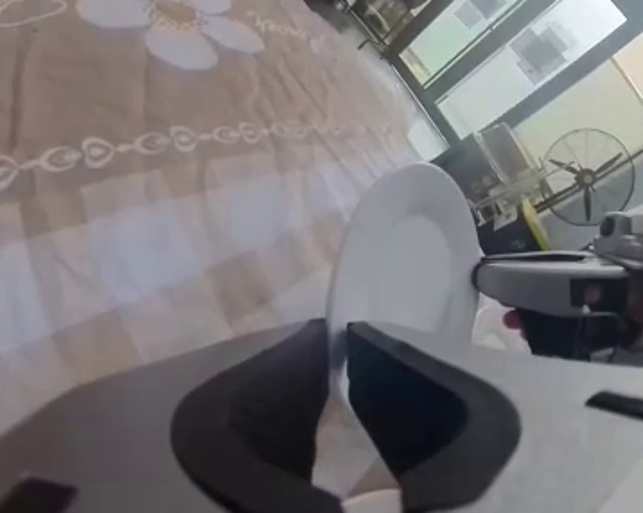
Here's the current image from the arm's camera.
What distance separates point <394, 436> from the camera? Measure in m. A rough figure will do.
0.1 meters

Which is nearer to the camera, would you say: point <489, 198> or point <250, 8>?
Point <250, 8>

In this picture, how far from the camera is point <329, 8>? Measure in m. A rough figure will do.
2.5 meters

Which is farther from the spot the photo was taken from, point <372, 42> or point <577, 280>?
Point <372, 42>

Estimate the distance from the camera to point <502, 146>. Measure in m. A rough figure will do.
1.9 meters

